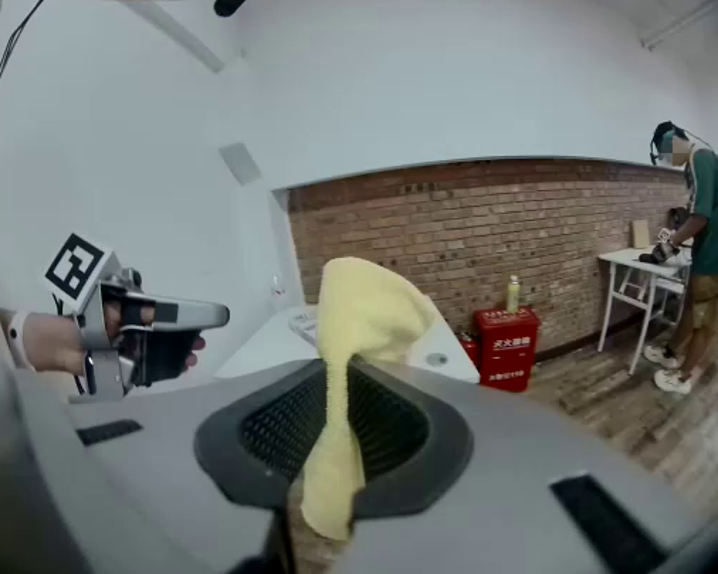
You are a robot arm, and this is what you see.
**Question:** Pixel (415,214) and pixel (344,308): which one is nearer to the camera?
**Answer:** pixel (344,308)

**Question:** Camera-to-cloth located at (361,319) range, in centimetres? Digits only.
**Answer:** 11.9

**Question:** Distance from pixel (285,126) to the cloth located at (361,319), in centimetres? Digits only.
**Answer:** 123.3

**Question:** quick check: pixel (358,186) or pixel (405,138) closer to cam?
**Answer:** pixel (405,138)

